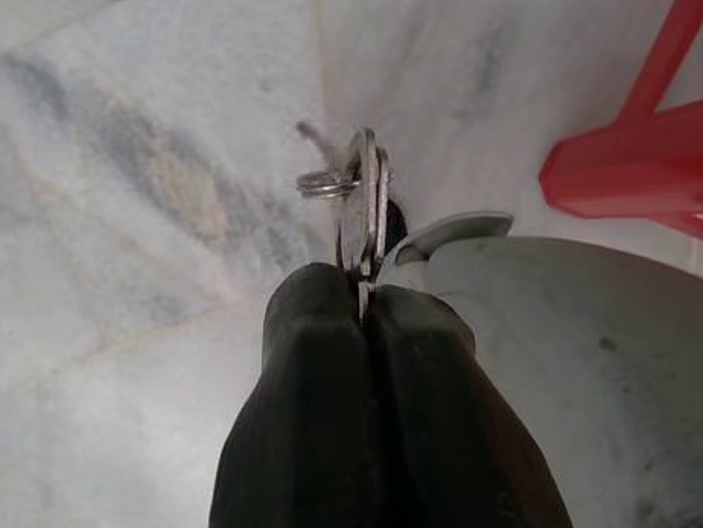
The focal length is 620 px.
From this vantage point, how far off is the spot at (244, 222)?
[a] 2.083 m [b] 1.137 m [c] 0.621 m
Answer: [c] 0.621 m
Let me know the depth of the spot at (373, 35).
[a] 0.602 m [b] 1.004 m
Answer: [a] 0.602 m
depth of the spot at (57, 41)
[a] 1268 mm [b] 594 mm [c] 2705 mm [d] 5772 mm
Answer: [b] 594 mm
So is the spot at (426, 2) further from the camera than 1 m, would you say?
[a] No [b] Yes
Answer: [a] No
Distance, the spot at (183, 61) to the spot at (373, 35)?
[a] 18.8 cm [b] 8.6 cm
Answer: [a] 18.8 cm
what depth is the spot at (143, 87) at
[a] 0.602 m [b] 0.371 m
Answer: [a] 0.602 m
